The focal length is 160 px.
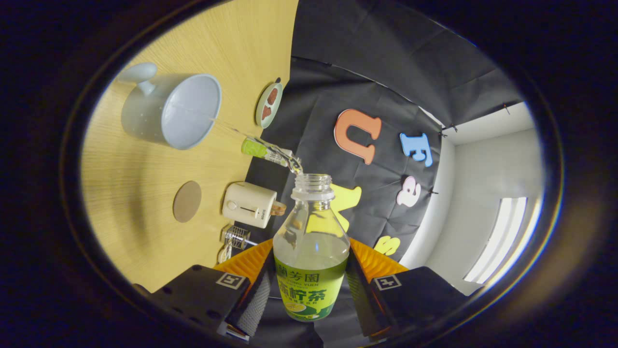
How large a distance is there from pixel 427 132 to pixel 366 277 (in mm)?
1263

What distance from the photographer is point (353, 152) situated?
795 mm

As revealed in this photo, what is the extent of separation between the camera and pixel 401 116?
2.720 feet

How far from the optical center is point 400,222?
36.05 inches

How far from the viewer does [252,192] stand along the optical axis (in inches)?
19.26

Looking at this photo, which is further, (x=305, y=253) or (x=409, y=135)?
(x=409, y=135)

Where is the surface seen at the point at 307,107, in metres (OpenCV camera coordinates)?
(-0.030, -0.400, 0.710)

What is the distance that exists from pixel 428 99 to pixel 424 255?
5.139ft

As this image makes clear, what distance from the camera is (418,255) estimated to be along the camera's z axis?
3.376 feet

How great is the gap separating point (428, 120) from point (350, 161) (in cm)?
81.0

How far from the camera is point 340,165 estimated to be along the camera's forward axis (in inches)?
31.04

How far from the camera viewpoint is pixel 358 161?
2.657ft

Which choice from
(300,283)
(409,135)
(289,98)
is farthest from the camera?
(409,135)

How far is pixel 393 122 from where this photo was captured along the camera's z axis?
83.6 cm

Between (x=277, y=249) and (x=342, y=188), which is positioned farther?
(x=342, y=188)

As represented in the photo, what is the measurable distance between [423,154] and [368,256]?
113.0 centimetres

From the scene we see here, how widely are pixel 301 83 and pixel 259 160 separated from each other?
1.711 feet

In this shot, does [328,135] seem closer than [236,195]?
No

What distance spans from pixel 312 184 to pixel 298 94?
0.761 meters

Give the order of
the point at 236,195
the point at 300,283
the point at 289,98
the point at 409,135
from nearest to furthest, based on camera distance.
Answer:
1. the point at 300,283
2. the point at 236,195
3. the point at 289,98
4. the point at 409,135

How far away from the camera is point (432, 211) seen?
3.179 ft

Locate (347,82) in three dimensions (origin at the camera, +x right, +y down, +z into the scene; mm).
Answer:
(194, -615, 714)

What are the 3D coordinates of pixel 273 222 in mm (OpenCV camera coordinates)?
(-204, 263, 739)
